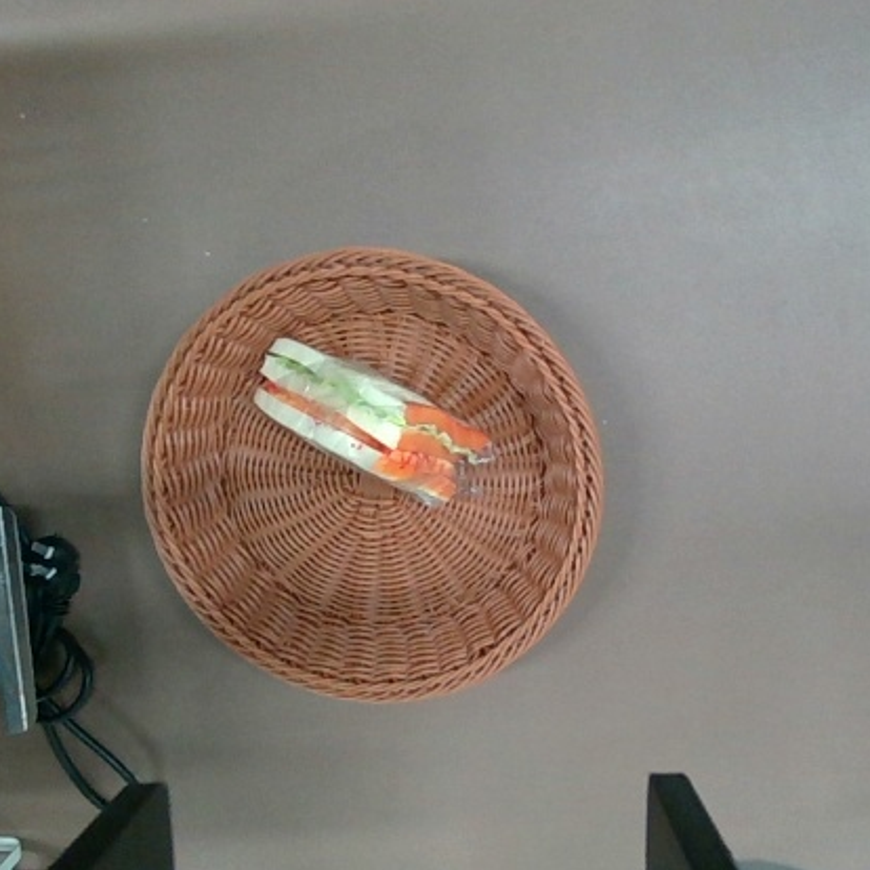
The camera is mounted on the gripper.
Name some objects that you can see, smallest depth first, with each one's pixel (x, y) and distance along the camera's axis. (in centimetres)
1. wrapped sandwich: [385, 429]; 43.5 cm
2. round wicker basket: [328, 578]; 57.8 cm

